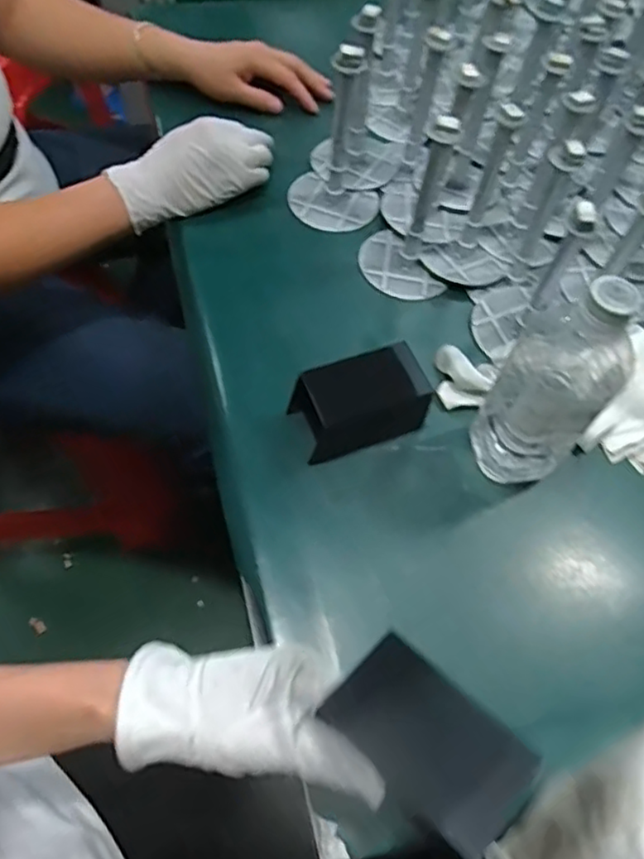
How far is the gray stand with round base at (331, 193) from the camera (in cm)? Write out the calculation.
Edge pixels: (339, 46), (357, 230)
Physical span ≈ 17.8 cm
Span in the image = sqrt((357 - 339)^2 + (230 - 46)^2) = 185 px
Focal length ≈ 640 px
Distance = focal length * physical span / span in the image = 640 * 17.8 / 185 = 61.6 cm
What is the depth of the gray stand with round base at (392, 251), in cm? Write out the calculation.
Edge pixels: (438, 117), (421, 301)
Physical span ≈ 16.6 cm
Span in the image = sqrt((438 - 421)^2 + (301 - 117)^2) = 185 px
Distance = focal length * physical span / span in the image = 640 * 16.6 / 185 = 57.4 cm
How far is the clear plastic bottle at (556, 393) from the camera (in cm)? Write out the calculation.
Edge pixels: (634, 285), (480, 471)
Physical span ≈ 17.0 cm
Span in the image = sqrt((634 - 480)^2 + (471 - 285)^2) = 241 px
Distance = focal length * physical span / span in the image = 640 * 17.0 / 241 = 45.1 cm
